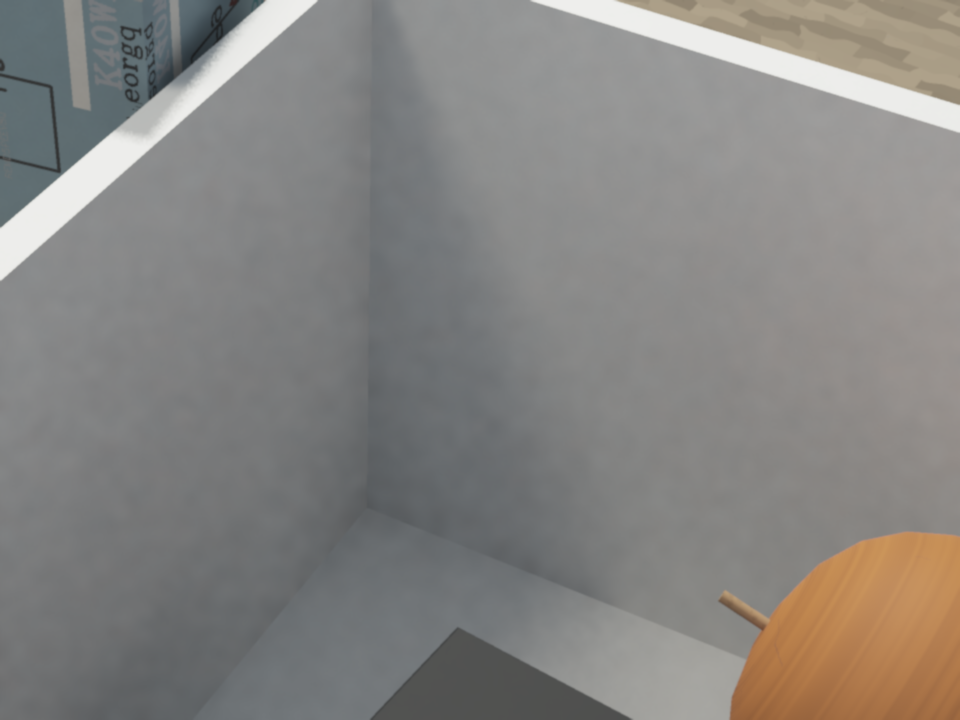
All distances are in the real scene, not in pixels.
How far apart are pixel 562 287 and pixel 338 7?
8.5 cm

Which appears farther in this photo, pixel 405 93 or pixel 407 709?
pixel 405 93

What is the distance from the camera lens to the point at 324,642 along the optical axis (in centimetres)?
56.4

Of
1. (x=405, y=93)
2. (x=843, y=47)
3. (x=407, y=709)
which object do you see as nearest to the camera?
(x=407, y=709)

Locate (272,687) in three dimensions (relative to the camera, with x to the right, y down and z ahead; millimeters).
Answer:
(-50, 79, 552)

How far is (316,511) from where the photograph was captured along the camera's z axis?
0.57m

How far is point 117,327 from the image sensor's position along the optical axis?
446 mm

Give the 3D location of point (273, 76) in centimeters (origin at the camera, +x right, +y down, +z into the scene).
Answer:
(-4.3, -5.8, 47.0)

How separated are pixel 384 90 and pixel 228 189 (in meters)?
0.06

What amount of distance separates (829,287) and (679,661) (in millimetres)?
121

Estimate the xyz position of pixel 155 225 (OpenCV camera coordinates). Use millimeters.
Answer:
(-63, -26, 446)

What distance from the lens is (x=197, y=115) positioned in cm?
44.7

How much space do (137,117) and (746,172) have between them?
12.8cm

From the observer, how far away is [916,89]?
2.05 m

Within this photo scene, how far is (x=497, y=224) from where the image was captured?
52.1 centimetres

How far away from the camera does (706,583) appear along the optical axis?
21.90 inches

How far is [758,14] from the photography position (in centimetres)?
213.5

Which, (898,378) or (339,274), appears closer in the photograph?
(898,378)

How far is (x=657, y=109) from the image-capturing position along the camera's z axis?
48.1cm

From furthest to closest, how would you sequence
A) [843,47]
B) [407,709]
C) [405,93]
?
[843,47] → [405,93] → [407,709]

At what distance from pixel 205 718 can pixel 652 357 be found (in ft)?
0.45

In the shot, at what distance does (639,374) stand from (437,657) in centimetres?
8.6

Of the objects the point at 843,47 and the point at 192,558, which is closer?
the point at 192,558
